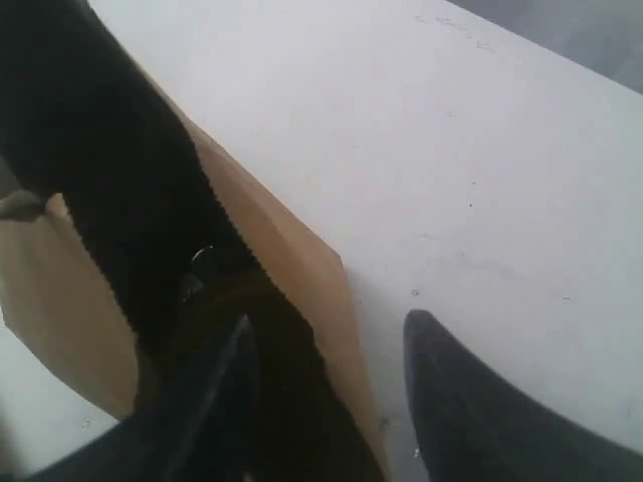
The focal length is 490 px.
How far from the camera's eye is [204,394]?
8.3 centimetres

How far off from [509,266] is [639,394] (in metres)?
0.134

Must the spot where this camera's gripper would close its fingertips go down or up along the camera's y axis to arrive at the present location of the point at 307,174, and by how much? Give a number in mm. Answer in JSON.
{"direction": "up", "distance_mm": 75}

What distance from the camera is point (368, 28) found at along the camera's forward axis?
52.9 centimetres

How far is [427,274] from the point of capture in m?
0.417

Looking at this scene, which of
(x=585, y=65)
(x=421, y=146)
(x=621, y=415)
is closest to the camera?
(x=621, y=415)

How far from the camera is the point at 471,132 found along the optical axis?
48.2 cm

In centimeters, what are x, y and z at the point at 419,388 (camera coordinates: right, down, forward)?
(2.1, 3.6, 10.7)

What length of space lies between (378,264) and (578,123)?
257mm

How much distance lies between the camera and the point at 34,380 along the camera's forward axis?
14.32 inches

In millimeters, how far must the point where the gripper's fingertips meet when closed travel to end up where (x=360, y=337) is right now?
279

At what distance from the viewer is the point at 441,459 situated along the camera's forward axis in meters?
0.092

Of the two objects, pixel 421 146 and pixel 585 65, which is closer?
pixel 421 146

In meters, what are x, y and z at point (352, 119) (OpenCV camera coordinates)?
(0.031, -0.096, 0.479)

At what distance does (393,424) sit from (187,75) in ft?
1.193

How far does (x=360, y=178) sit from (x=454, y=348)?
36.1cm

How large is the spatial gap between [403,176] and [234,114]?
169 mm

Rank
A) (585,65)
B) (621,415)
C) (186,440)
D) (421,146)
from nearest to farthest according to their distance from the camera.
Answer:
(186,440) < (621,415) < (421,146) < (585,65)

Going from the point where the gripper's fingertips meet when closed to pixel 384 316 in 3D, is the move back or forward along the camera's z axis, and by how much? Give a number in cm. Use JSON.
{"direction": "forward", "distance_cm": 27.9}

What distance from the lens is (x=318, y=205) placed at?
0.438 m

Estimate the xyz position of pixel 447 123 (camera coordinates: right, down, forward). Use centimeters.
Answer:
(12.4, -9.4, 48.5)

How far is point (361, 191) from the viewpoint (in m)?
0.447

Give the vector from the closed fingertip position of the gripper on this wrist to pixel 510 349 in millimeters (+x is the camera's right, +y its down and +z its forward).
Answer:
(149, 70, 275)

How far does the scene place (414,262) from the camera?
0.421 metres

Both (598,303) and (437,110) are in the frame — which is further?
(437,110)

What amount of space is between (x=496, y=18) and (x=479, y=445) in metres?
0.602

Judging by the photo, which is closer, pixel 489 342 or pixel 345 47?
pixel 489 342
